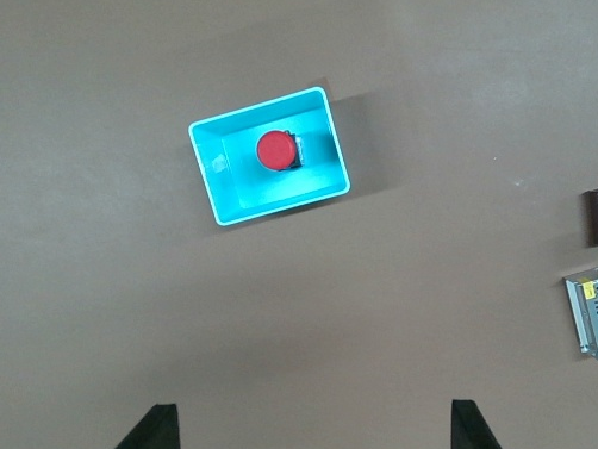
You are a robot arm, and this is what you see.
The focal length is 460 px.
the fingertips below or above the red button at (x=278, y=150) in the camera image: below
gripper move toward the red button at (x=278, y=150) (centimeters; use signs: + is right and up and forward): [-5.7, 12.3, 30.0]
